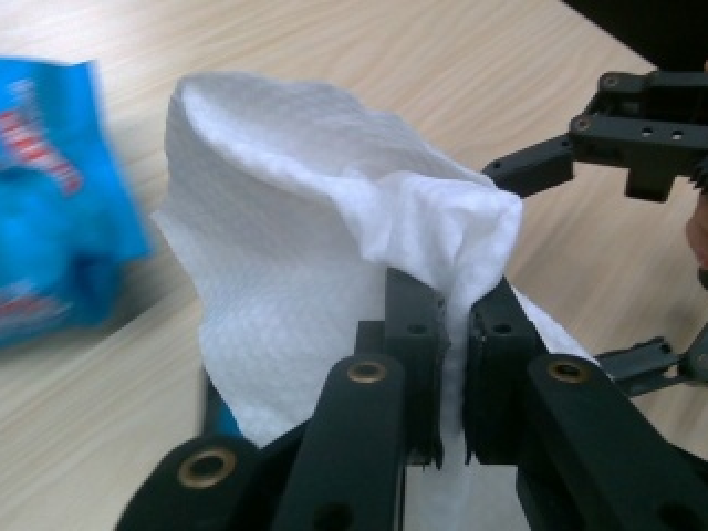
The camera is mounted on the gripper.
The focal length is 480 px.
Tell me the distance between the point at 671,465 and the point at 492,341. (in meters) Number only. 0.026
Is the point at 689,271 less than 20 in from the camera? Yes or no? Yes.
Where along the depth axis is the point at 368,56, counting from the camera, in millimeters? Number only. 319
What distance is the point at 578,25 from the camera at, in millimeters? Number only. 391
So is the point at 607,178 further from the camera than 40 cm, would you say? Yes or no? No.
